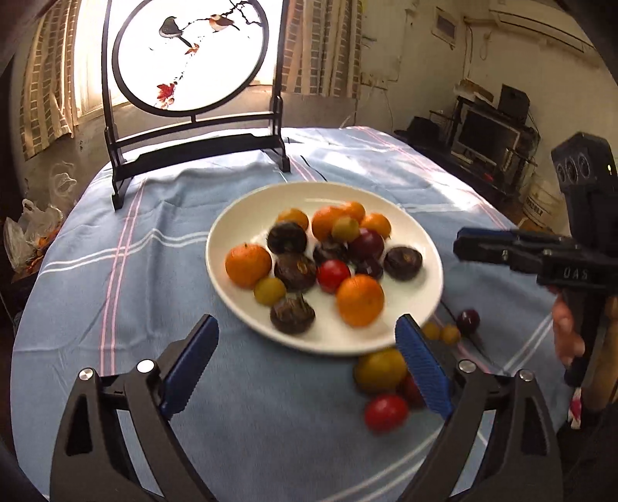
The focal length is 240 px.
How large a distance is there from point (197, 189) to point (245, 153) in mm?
189

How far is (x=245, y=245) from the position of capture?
8.57 inches

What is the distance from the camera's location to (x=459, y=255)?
0.141 meters

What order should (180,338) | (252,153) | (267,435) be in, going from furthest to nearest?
(252,153) > (180,338) > (267,435)

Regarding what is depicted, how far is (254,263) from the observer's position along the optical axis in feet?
0.677

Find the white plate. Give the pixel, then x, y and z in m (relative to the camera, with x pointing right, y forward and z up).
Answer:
(420, 247), at (0.140, 0.267, 0.008)

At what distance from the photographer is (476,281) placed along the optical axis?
0.848 ft

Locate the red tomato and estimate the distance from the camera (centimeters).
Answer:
(386,412), 13.0 centimeters

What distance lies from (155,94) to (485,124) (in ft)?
5.562

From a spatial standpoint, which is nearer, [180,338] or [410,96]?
[180,338]

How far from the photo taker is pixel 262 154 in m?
0.514

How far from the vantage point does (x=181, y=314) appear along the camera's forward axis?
19.6cm

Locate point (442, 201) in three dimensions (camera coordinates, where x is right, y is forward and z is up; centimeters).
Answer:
(28.0, 42.3, 10.7)

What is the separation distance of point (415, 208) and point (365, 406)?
34.2cm

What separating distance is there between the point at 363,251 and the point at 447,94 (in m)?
1.737

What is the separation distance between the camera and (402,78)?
1.089 m

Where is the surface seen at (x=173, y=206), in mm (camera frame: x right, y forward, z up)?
(-205, 322, 72)

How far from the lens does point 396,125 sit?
50.40 inches

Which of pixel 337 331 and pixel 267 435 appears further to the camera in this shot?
pixel 337 331
